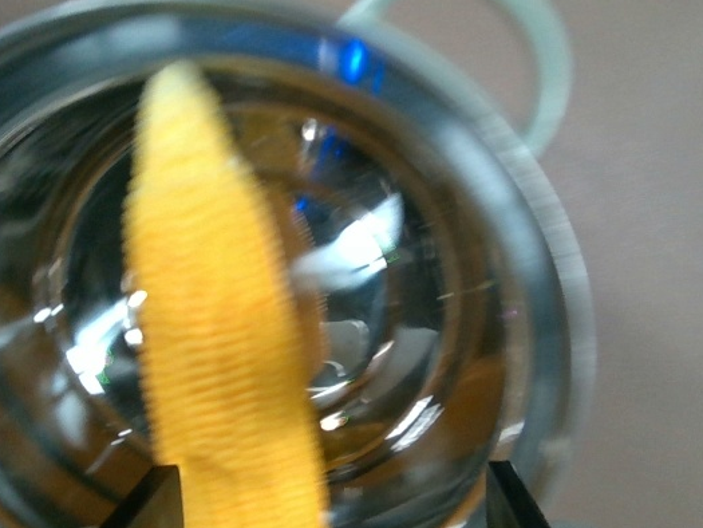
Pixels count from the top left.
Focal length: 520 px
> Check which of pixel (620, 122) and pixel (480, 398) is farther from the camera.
Pixel (620, 122).
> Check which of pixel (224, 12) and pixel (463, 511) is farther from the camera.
Pixel (463, 511).
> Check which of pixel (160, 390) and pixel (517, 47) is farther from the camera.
Pixel (517, 47).
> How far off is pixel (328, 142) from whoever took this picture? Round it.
22 centimetres.
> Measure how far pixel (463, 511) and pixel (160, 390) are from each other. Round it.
13 centimetres.
